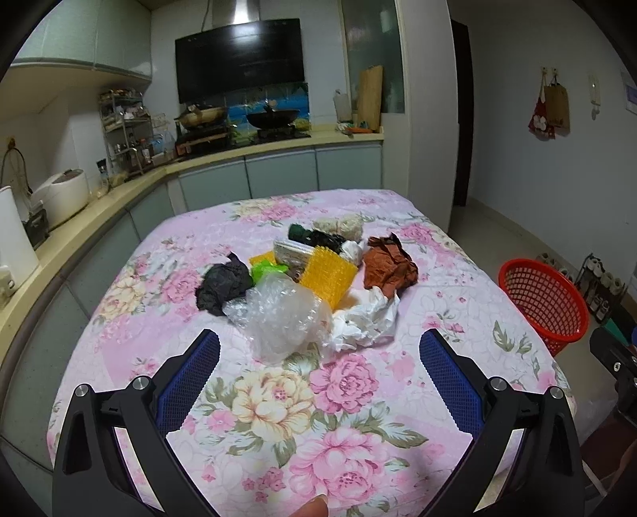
Can you tell me which is farther away, the tabletop at (159, 278) or the point at (321, 81)?
A) the tabletop at (159, 278)
B) the point at (321, 81)
B) the point at (321, 81)
What's the distance from my viewpoint to the point at (446, 117)?
A) 57 inches
B) 23 inches
C) 36 inches
C) 36 inches
What's the camera depth reading for the point at (499, 291)?
A) 3 inches
B) 7 inches
C) 11 inches
D) 4 inches
C) 11 inches
What's the depth to the point at (431, 117)?
A) 19 inches
B) 36 inches
B) 36 inches
Looking at this photo, is the point at (469, 93) farther from the camera than the point at (435, 271)?
A) No
B) Yes
B) Yes
